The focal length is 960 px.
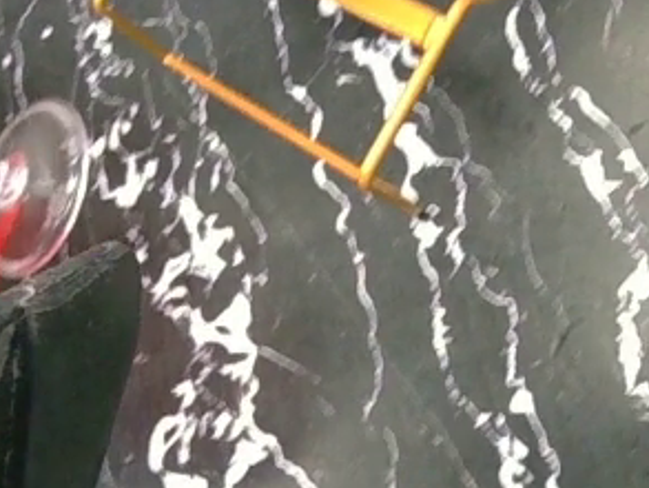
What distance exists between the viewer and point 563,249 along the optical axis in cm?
32.0

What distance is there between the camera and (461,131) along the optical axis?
34.8 cm

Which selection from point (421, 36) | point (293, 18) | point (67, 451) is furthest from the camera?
point (293, 18)

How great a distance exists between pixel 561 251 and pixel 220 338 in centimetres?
14.3

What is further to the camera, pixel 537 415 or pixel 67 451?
pixel 537 415

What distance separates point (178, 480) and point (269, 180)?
4.73 inches

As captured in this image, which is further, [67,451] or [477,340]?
[477,340]

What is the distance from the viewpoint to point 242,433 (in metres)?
0.377

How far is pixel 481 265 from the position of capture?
33.5 centimetres

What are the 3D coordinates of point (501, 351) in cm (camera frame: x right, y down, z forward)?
(6.1, 3.6, 32.6)

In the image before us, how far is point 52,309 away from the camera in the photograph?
0.406 ft

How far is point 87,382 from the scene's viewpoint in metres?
0.136

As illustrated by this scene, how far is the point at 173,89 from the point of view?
1.396 feet

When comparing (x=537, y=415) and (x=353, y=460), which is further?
(x=353, y=460)

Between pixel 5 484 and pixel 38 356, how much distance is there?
1.5cm

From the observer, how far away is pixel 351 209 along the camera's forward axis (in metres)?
0.367

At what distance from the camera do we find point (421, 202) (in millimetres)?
351

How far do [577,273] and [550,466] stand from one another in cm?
6.3

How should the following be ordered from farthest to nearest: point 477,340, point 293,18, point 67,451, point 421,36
point 293,18, point 477,340, point 421,36, point 67,451

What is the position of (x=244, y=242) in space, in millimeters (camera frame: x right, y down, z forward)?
(-30, -1, 391)

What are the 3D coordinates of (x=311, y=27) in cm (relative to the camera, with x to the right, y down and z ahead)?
(-0.5, -8.8, 39.2)

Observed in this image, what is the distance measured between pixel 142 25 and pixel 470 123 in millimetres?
175

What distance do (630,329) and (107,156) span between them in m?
0.245
